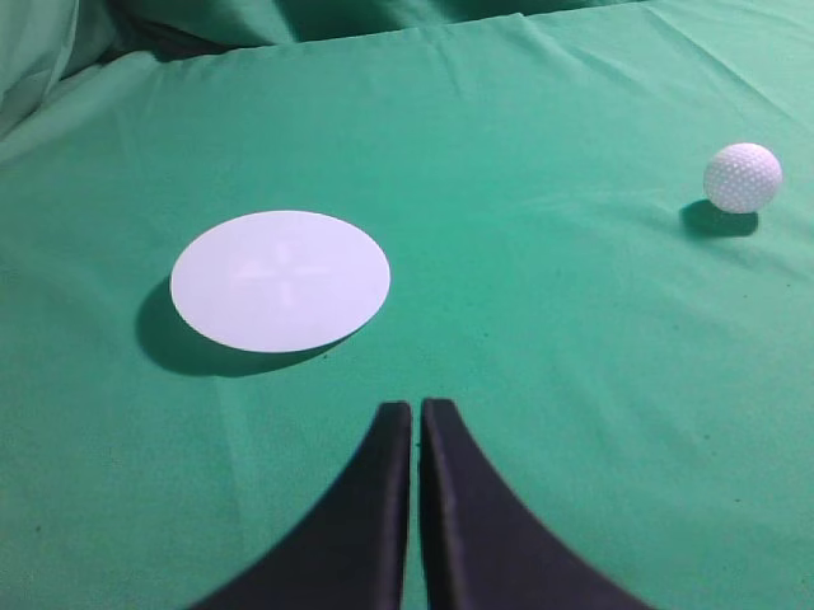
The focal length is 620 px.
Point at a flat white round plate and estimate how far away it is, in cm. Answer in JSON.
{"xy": [280, 278], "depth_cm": 34.5}
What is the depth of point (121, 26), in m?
0.645
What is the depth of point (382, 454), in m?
0.094
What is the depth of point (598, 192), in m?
0.402
